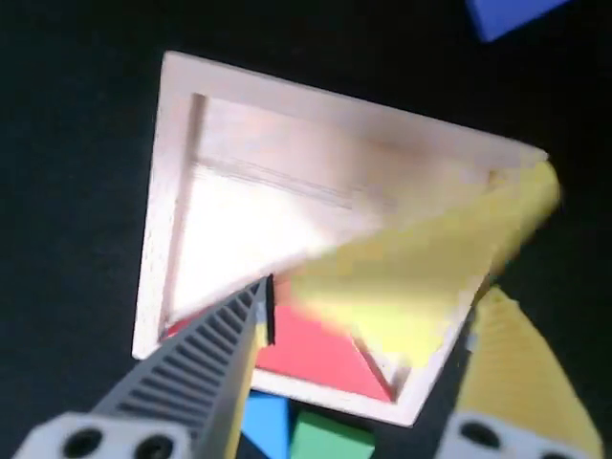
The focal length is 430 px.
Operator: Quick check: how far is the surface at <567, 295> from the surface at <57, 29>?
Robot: 19.7cm
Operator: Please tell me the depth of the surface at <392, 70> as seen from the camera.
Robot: 13.5cm
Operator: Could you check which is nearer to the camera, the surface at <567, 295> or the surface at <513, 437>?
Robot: the surface at <513, 437>
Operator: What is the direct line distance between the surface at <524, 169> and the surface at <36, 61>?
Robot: 16.2cm
